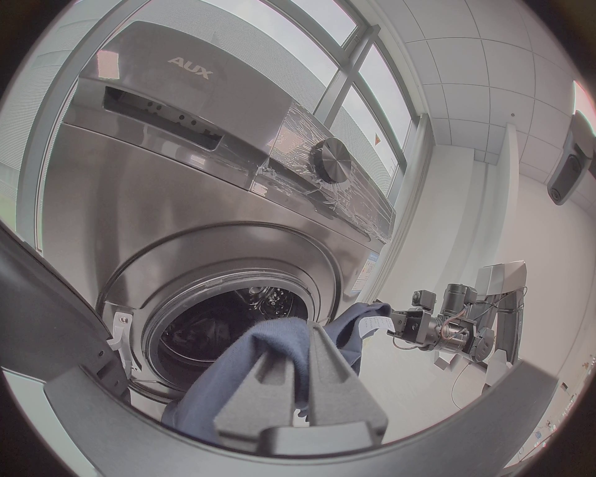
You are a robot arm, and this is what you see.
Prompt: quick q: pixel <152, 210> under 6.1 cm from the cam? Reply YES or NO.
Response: NO

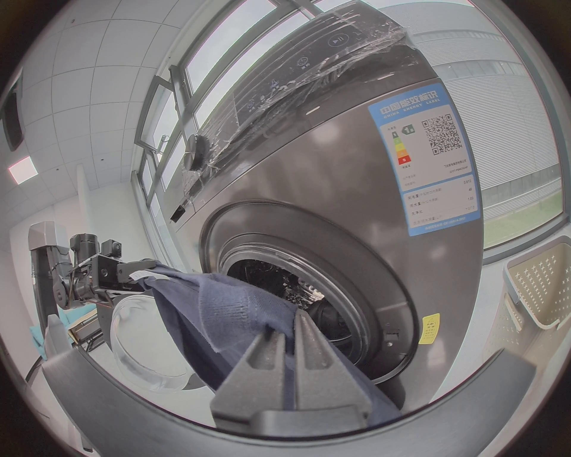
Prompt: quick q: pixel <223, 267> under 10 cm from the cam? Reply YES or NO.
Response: NO

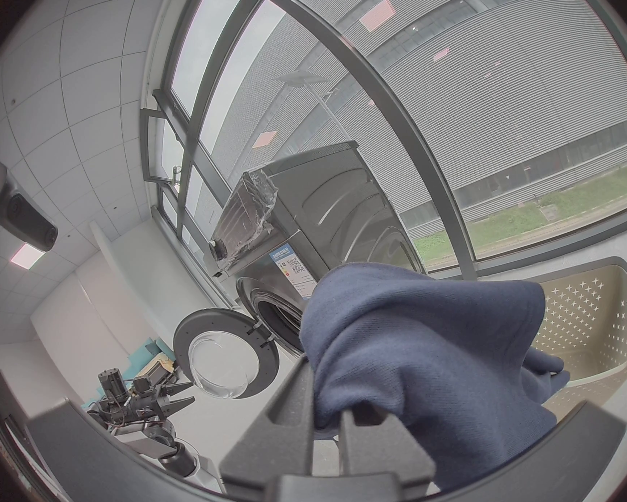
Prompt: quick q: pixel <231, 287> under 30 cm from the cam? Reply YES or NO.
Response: NO

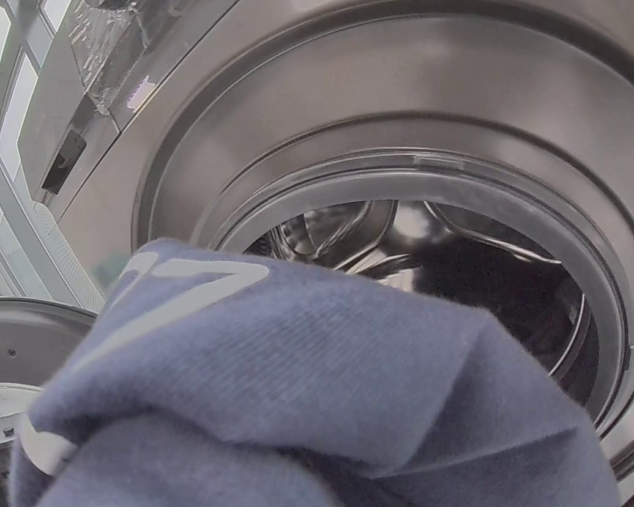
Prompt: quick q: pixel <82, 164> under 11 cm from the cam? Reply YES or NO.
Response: NO

